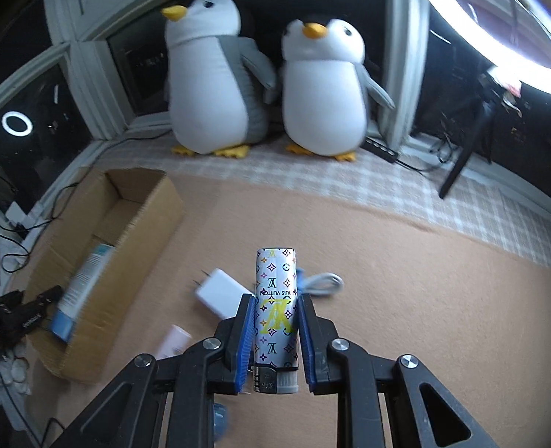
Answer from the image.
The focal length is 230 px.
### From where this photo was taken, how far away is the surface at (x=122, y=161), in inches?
~16.5 in

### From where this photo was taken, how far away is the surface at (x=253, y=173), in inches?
~12.6 in

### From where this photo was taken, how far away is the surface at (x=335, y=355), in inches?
~2.6 in

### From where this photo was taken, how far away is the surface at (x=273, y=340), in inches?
~3.9 in

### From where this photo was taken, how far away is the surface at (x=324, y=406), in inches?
~5.4 in

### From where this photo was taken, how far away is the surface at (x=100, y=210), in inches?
~11.3 in

